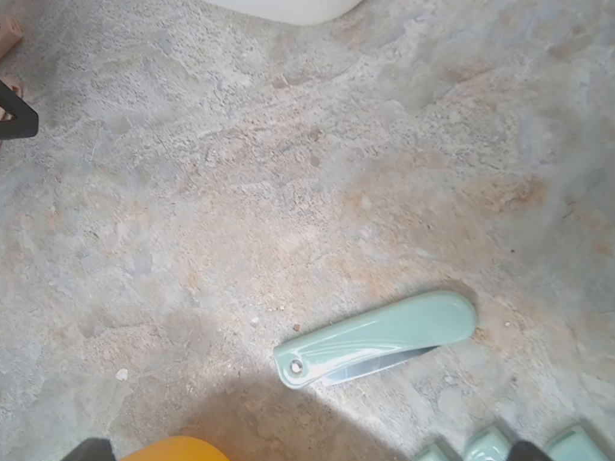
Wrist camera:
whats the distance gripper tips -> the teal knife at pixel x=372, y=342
103 mm
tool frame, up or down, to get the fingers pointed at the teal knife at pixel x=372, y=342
down
